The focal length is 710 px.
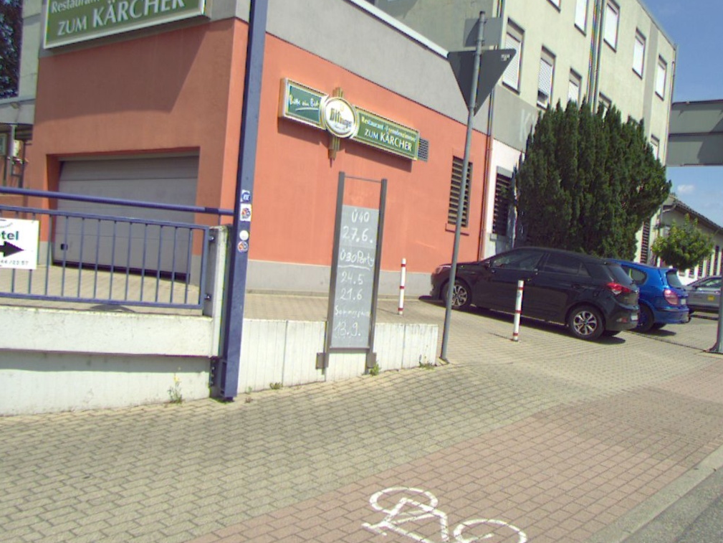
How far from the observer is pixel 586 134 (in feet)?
60.3

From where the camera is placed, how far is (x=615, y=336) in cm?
1381

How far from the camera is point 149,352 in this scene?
615cm

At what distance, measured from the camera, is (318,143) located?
12.5 m

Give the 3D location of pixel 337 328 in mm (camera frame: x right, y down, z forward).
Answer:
(-253, 550, 7175)

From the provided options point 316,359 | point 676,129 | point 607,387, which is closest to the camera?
point 316,359

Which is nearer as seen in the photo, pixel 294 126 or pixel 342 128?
pixel 294 126

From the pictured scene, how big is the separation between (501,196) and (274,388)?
13213 mm

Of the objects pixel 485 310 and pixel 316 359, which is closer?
pixel 316 359

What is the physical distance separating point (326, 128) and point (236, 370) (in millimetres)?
7011

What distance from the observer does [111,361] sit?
240 inches

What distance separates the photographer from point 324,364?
714cm

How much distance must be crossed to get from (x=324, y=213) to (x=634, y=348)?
5.77 meters

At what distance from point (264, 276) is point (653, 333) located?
8389 mm

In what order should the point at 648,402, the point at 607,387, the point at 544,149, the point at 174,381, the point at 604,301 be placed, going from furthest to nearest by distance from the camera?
the point at 544,149
the point at 604,301
the point at 607,387
the point at 648,402
the point at 174,381

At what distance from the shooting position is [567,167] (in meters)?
18.1

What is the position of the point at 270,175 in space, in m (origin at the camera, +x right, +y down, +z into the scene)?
(-1.49, -1.50, 11.52)

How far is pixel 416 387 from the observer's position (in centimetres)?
707

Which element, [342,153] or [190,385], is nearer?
[190,385]

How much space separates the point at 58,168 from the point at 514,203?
11485mm

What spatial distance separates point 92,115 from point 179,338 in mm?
7895

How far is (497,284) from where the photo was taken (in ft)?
44.9

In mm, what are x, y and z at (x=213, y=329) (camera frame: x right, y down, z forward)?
(-1359, 513, 6436)
